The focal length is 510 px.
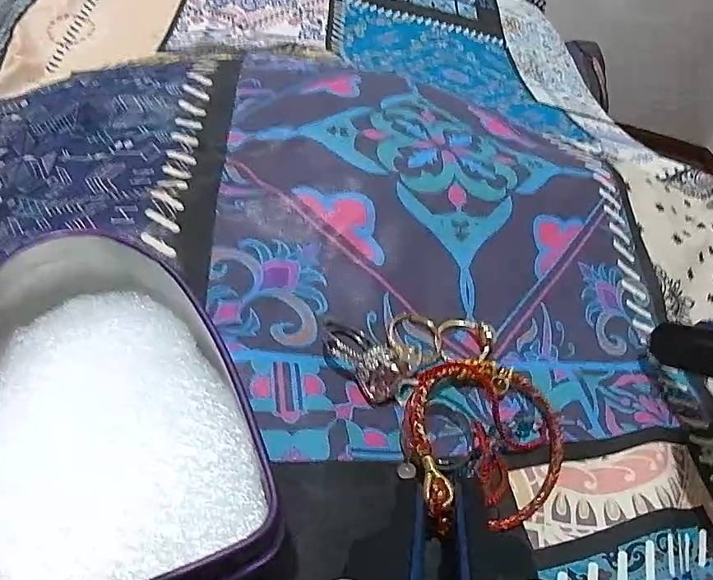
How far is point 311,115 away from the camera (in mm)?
212

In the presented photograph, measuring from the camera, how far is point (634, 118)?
5.468 ft

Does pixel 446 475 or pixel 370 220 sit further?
pixel 370 220

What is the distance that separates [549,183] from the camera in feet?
0.719

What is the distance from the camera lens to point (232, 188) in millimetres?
185

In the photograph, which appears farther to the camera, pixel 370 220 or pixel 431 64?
pixel 431 64

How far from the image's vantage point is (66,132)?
0.625ft

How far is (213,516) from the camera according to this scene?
0.082 m

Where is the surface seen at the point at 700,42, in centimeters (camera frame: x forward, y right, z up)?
(138.4, 118.4, 98.3)

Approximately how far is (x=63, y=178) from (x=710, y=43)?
6.720ft

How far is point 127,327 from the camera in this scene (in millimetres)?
117

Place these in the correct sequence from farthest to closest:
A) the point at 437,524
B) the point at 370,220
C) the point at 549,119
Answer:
the point at 549,119 → the point at 370,220 → the point at 437,524

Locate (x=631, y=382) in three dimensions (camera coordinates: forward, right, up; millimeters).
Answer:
(175, 107, -34)

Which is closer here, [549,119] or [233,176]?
[233,176]

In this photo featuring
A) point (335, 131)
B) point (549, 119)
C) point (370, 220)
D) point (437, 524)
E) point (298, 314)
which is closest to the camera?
point (437, 524)

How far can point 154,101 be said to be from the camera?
207 mm

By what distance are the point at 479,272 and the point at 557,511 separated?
0.093 metres

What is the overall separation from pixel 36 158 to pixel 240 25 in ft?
1.162

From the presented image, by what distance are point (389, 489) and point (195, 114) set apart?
0.564 feet

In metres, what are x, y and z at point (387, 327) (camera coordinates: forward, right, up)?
(0.166, 0.010, -0.012)

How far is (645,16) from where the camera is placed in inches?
52.02

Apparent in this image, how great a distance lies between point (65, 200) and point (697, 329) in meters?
0.250
